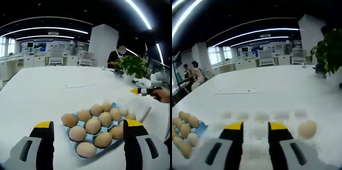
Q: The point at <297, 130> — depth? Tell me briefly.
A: Maybe 0.4 feet.
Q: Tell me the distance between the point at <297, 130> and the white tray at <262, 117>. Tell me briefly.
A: Approximately 0.4 feet.
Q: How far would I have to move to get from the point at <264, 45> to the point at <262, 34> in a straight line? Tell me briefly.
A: Roughly 3.3 feet.
